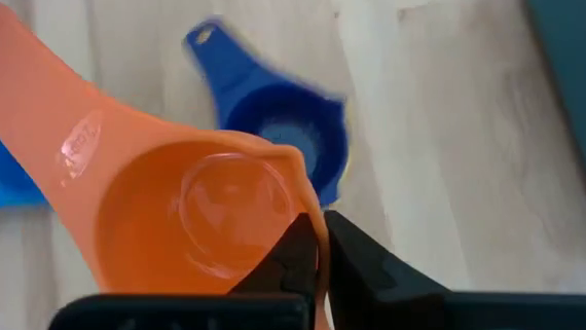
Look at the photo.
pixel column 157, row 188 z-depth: 10.7 cm
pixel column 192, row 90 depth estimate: 24.7 cm
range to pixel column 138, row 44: 25.3 cm
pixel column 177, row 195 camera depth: 11.2 cm
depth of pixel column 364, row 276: 6.4 cm
